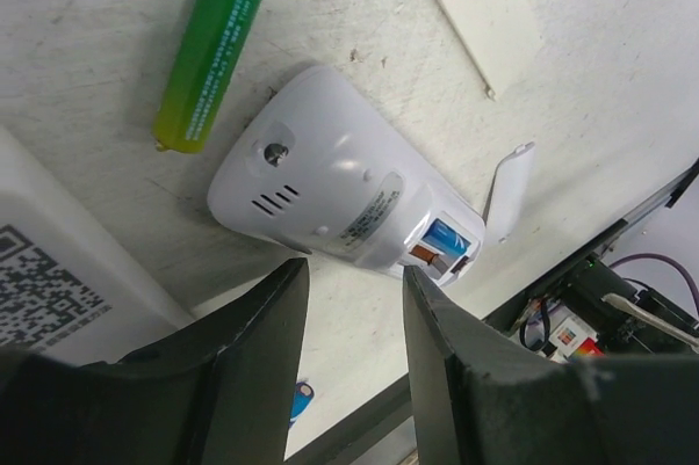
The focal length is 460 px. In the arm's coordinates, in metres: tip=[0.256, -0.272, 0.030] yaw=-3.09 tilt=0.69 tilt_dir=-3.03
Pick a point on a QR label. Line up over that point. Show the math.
QR label: pixel (41, 278)
Where the gripper would land: (353, 272)
Gap right in the picture ≈ -0.066 m
Gap up in the picture ≈ 0.061 m
Picture right, in the arm's axes = (cos(yaw), sin(yaw)) = (cos(-3.09), sin(-3.09)) = (-0.999, -0.052)
Picture up, in the arm's axes = (-sin(yaw), cos(yaw)) = (0.052, -0.999)
Move = gap right · picture right + gap up · picture up = -0.066 · (-0.999, -0.052) + 0.061 · (0.052, -0.999) = (0.069, -0.058) m
Goal = tip + move = (0.256, -0.272) + (0.069, -0.058) = (0.325, -0.330) m
Length of the move = √(0.069² + (-0.058)²) = 0.090 m
Already lined up (within 0.02 m)? 0.090 ≥ 0.02, so no
